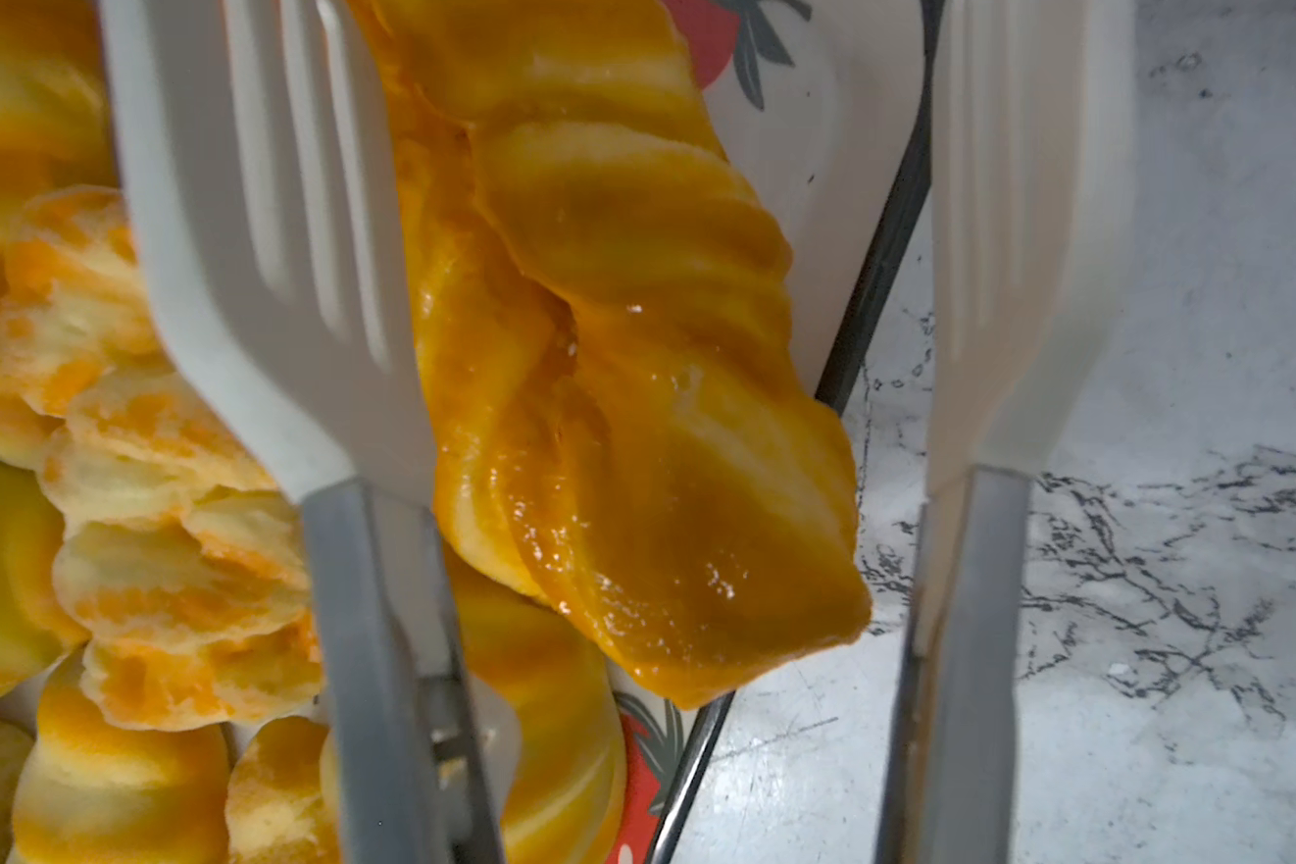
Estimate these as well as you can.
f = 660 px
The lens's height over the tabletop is 16.6 cm.
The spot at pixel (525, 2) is 5.2 cm above the tabletop.
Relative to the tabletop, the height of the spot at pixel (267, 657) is 3.6 cm.
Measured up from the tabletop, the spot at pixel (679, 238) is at 5.3 cm.
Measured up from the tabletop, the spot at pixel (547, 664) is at 3.4 cm.
